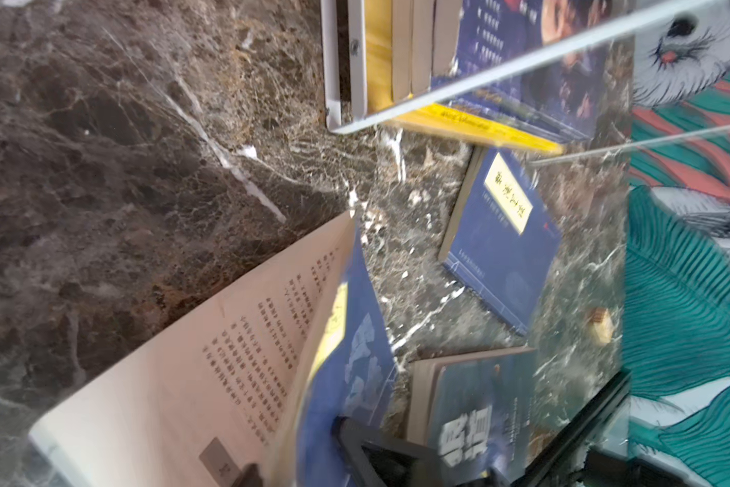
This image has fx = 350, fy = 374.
**To make the yellow book at pixel (x=435, y=120) as far from the camera as the navy book at pixel (x=504, y=236), which way would the yellow book at pixel (x=435, y=120) need to move, away from the camera or toward the camera?**
away from the camera

**For the yellow book at pixel (x=435, y=120) and the navy book at pixel (x=504, y=236) to be equally far from the camera by moving only the yellow book at pixel (x=435, y=120), should the yellow book at pixel (x=435, y=120) go toward the camera or away from the camera?**
away from the camera

